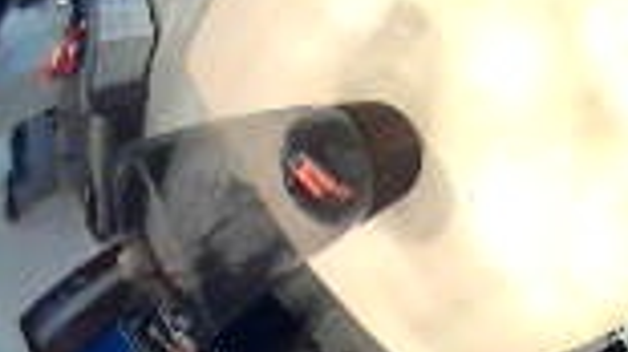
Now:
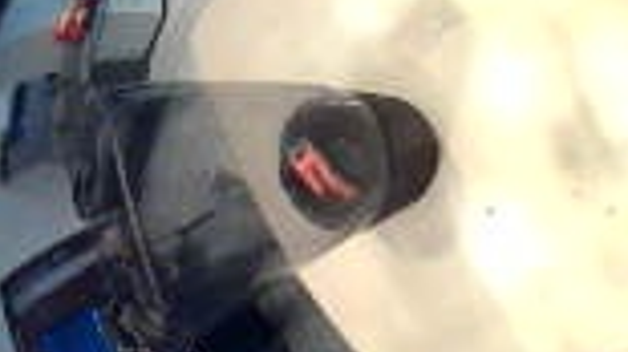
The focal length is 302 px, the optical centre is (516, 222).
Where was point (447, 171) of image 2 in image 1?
[433, 164]
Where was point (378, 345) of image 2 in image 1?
[389, 326]
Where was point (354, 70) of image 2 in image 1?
[340, 81]
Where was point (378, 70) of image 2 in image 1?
[361, 79]
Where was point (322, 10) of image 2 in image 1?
[304, 28]
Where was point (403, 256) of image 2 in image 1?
[399, 242]
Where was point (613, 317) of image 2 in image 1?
[597, 287]
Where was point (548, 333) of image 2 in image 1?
[539, 304]
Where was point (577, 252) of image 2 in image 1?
[556, 229]
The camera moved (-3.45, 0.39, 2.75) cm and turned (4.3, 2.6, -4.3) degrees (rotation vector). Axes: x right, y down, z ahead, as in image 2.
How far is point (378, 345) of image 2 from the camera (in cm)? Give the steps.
In image 1: (389, 326)
Lens distortion: too large to triangulate
Estimated depth ≈ 37.4 cm
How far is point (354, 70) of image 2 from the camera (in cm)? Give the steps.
In image 1: (340, 81)
Lens distortion: too large to triangulate
Estimated depth ≈ 27.0 cm
